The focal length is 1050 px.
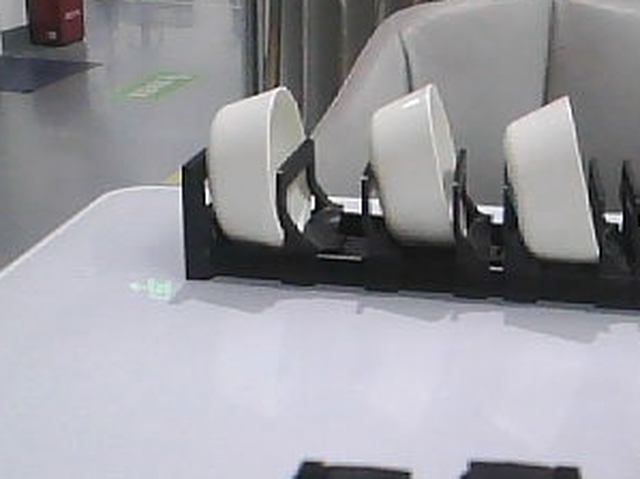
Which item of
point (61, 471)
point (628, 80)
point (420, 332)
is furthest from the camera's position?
point (628, 80)

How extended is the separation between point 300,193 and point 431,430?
29.0 centimetres

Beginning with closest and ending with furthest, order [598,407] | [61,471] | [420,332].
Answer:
1. [61,471]
2. [598,407]
3. [420,332]

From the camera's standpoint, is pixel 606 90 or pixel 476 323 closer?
pixel 476 323

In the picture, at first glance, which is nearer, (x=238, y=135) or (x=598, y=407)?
(x=598, y=407)

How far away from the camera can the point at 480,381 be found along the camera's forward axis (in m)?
0.584

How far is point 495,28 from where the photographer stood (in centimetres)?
102.8

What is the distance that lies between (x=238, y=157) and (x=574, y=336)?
0.817ft

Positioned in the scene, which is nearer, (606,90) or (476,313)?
(476,313)

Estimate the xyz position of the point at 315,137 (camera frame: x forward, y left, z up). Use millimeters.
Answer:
(950, 3, 91)

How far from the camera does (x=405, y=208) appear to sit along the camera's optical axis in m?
0.704

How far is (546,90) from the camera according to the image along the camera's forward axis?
1.037 meters

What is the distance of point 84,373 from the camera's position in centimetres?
59.6

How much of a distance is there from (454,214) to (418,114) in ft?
0.236

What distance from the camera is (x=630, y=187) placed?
2.502ft

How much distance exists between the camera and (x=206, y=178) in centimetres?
72.2

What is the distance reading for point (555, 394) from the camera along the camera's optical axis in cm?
56.9

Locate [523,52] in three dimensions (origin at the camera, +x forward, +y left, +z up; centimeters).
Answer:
(103.3, -20.1, 18.5)

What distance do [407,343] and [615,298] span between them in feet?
0.496

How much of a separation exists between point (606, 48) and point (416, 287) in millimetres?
433

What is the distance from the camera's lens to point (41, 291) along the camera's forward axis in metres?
0.710

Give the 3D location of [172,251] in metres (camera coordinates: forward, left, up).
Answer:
(0.790, 0.108, -0.009)

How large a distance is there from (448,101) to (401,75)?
5.3cm
